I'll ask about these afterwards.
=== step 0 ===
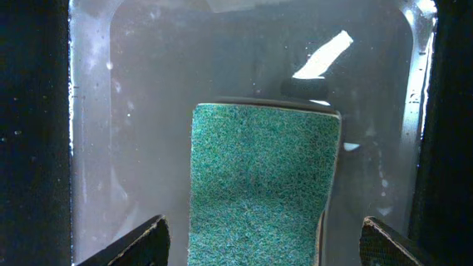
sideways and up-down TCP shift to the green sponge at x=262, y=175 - Left: 0.000 m, up: 0.014 m.
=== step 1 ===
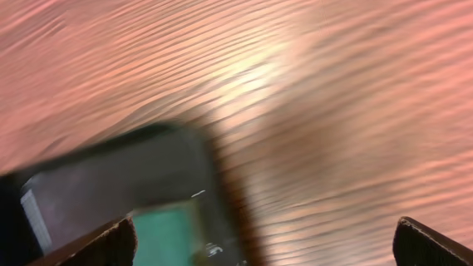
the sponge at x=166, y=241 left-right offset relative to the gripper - Left: 0.083 m.
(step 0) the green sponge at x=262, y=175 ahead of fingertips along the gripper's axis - 0.014 m.
